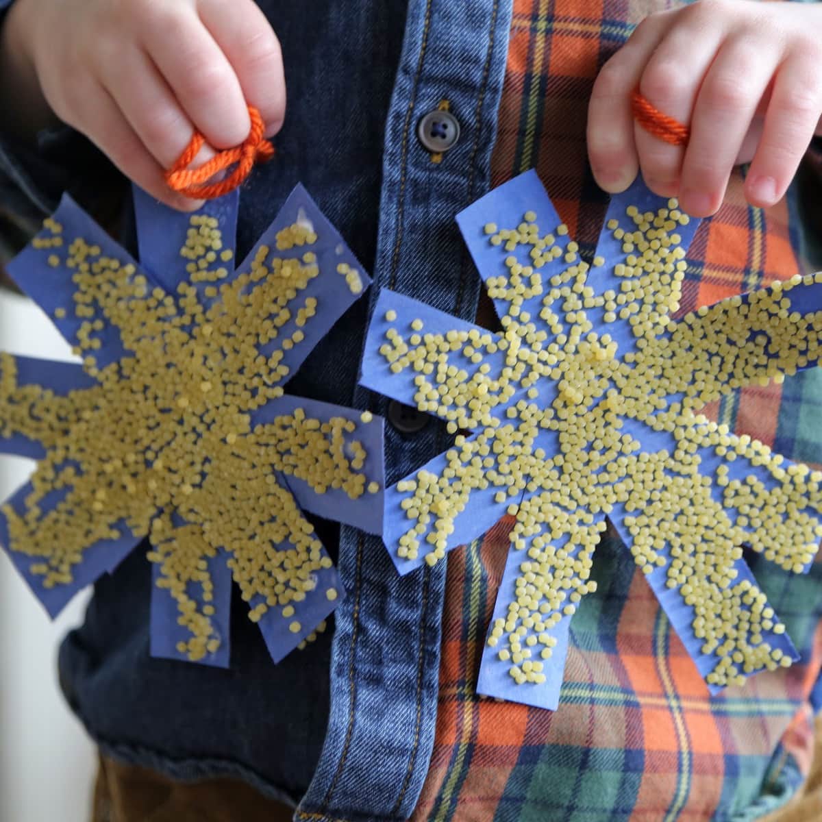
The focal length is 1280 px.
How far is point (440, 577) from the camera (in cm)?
28.7
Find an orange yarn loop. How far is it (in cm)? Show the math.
Position in the image: (219, 164)
Opposite edges: (172, 188), (267, 140)
Size in pixels = √((267 − 172)² + (188 − 140)²) = 106 px
True size ≈ 2.4 cm
Distance = focal length × true size ÷ size in pixels = 1280 × 2.4 ÷ 106 = 29.0 cm
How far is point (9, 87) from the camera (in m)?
0.331
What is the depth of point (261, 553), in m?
0.298
